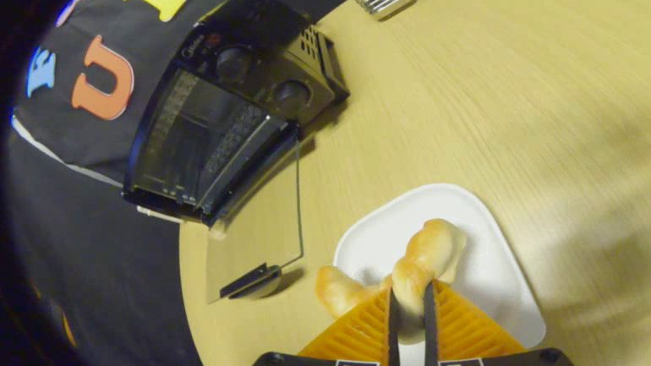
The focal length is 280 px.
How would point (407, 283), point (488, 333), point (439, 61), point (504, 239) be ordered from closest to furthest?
point (488, 333) < point (407, 283) < point (504, 239) < point (439, 61)

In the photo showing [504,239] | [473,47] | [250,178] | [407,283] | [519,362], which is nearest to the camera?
[519,362]

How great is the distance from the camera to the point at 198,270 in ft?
1.936

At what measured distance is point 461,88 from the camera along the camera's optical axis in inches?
8.62

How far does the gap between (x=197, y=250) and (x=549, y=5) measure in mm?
840

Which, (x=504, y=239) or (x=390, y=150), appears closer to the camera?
(x=504, y=239)

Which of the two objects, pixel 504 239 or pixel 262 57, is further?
pixel 262 57

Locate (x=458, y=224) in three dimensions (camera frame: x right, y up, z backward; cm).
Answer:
(9.8, -3.6, -18.2)

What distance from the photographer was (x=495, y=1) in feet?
0.699

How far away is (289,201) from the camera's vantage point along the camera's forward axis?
35.3 cm

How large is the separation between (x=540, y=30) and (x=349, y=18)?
38.7 cm

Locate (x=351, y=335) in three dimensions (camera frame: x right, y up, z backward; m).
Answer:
(0.006, -0.070, -0.095)

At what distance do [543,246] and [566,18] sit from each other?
26.8 centimetres

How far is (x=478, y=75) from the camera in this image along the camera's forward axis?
0.683ft

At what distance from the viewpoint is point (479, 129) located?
195 mm

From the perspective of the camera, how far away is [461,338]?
78 mm

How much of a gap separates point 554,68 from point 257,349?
0.545 m

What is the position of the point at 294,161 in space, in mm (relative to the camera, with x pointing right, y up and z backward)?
(-44, 34, -375)

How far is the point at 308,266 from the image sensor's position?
293mm

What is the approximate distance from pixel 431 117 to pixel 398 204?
100 millimetres

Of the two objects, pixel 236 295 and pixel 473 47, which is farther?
pixel 236 295

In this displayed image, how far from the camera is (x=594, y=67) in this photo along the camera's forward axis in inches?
4.73

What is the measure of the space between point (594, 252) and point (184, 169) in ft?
1.869
